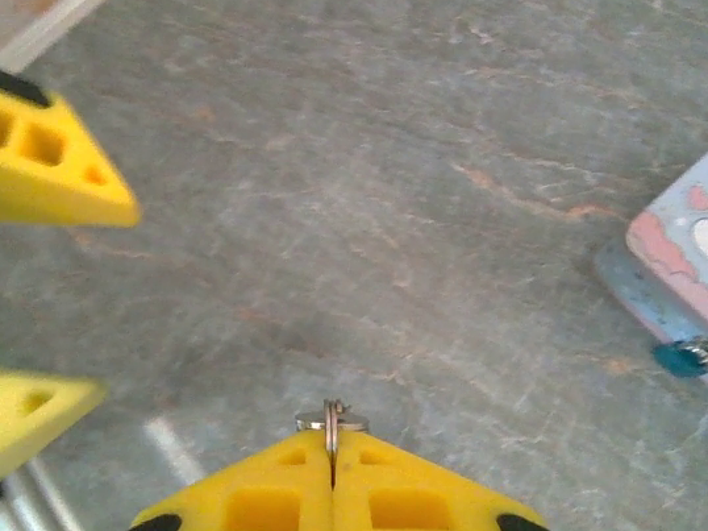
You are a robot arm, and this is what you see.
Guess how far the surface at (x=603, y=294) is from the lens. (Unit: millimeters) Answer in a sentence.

It's 370mm away.

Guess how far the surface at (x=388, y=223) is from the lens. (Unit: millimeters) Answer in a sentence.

It's 400mm away.

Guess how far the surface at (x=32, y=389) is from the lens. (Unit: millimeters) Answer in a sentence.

It's 118mm away.

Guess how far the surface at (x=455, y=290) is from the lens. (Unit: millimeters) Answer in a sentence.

It's 382mm away.

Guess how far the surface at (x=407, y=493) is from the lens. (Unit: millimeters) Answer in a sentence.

It's 71mm away.

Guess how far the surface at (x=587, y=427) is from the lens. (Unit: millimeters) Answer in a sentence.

It's 351mm away.

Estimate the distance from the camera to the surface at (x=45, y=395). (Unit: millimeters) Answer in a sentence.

It's about 120mm away.

